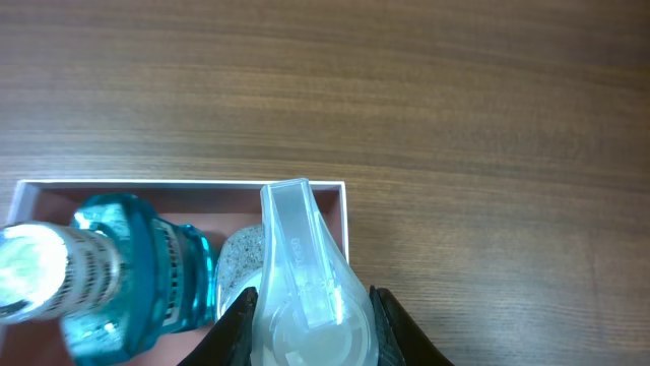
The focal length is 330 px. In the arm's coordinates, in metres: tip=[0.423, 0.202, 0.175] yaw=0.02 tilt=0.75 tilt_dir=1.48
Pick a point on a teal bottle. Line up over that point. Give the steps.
Teal bottle: pixel (127, 263)
Where the gripper would land: (321, 303)
Error right in the image ≈ -0.079 m
Error up in the image ≈ 0.014 m
Image right, in the arm's axes = (cos(yaw), sin(yaw)) = (cos(0.02), sin(0.02)) = (1.000, 0.020)
Image up, in the arm's axes = (-sin(yaw), cos(yaw)) = (-0.020, 1.000)
Move = error right × image right + error up × image up = -0.079 × (1.000, 0.020) + 0.014 × (-0.020, 1.000) = (-0.079, 0.012) m
Target = tip + move = (0.423, 0.202) + (-0.079, 0.012) = (0.344, 0.214) m
Distance to move = √((-0.079)² + 0.012²) = 0.080 m
Lined up to begin with (within 0.02 m)? 0.080 ≥ 0.02, so no
